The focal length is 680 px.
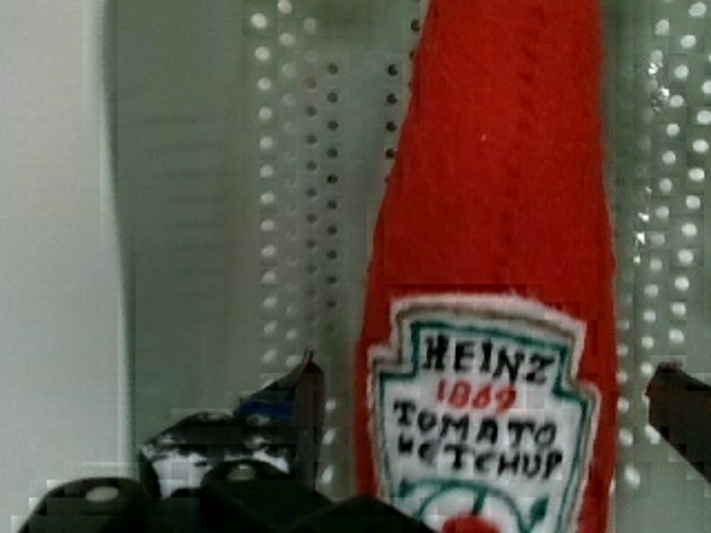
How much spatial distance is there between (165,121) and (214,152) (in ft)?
0.053

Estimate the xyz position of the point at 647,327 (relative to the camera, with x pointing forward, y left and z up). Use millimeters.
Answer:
(194, -82, -17)

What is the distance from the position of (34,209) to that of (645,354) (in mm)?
179

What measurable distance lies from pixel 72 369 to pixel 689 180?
0.183m

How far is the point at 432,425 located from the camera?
0.158 meters

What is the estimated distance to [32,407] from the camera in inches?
7.86

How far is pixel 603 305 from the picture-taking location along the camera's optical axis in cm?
16.0

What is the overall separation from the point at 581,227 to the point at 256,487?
0.320 feet

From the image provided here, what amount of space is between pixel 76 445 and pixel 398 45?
0.148 meters

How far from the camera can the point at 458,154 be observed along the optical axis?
0.512 ft

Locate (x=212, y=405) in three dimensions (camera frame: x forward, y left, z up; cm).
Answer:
(19.9, 4.2, -4.1)

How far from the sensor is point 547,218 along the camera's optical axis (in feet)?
0.508

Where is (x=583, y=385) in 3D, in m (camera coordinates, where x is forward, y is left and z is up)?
(0.158, -0.052, -0.027)

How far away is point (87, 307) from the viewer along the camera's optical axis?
198mm

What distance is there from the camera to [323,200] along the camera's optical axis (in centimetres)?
19.5

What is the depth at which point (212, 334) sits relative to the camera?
0.198 m

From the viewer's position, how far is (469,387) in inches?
6.15

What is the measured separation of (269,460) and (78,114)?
0.429 ft
